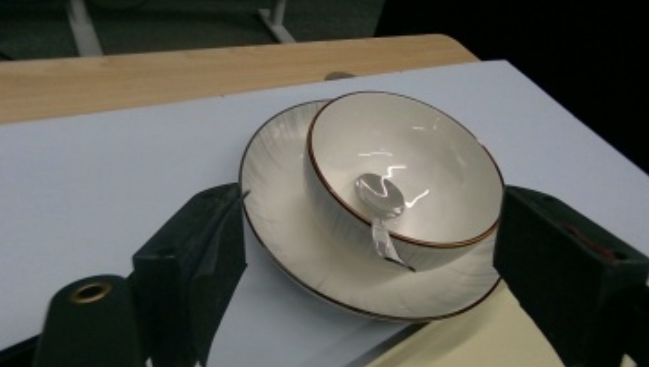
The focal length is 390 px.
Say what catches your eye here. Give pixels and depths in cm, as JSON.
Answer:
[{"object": "saucer", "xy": [312, 253], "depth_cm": 23.5}]

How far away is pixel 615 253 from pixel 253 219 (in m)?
0.176

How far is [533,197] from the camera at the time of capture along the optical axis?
90mm

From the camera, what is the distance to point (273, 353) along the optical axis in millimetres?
199

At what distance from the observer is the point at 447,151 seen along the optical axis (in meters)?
0.250

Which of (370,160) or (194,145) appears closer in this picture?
(370,160)

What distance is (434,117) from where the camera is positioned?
0.249 meters

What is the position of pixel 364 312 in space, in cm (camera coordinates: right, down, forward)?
(2.0, 6.4, 19.1)

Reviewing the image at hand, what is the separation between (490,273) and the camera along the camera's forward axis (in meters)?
0.231

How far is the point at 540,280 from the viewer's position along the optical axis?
8.2 centimetres

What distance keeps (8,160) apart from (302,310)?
19.7 cm

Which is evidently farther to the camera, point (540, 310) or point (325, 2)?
point (325, 2)

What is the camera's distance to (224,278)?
0.280ft

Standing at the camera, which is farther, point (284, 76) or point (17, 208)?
point (284, 76)

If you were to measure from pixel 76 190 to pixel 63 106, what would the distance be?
0.348ft

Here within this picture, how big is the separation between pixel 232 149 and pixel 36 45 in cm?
144.5

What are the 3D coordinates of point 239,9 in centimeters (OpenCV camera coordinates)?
(-40.3, -82.4, 186.6)

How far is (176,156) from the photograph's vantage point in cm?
26.9
